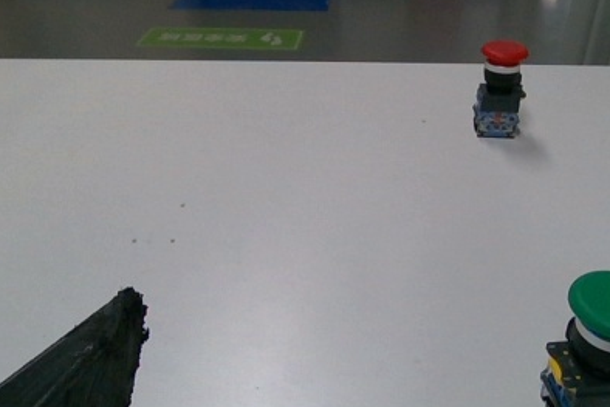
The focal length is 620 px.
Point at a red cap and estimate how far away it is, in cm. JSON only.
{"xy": [500, 51], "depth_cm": 48.9}
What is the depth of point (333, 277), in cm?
36.8
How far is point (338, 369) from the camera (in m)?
0.309
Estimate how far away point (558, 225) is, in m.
0.414
